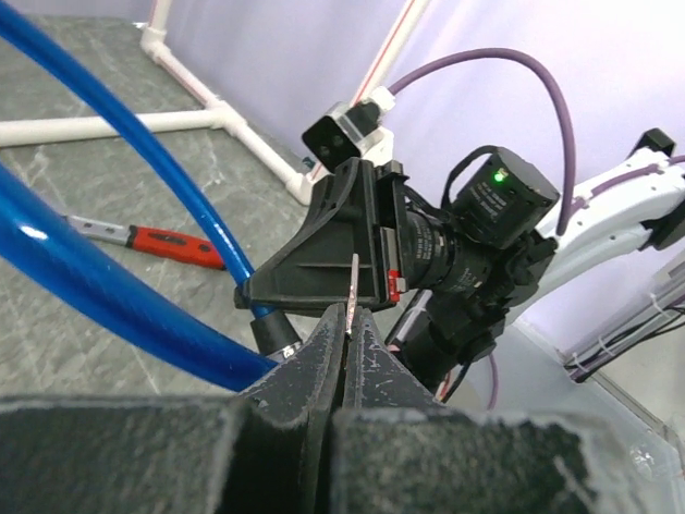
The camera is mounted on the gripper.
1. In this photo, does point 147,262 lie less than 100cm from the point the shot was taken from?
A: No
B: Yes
B
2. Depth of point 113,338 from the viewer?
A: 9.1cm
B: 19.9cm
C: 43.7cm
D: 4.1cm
C
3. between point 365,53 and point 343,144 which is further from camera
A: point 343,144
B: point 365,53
B
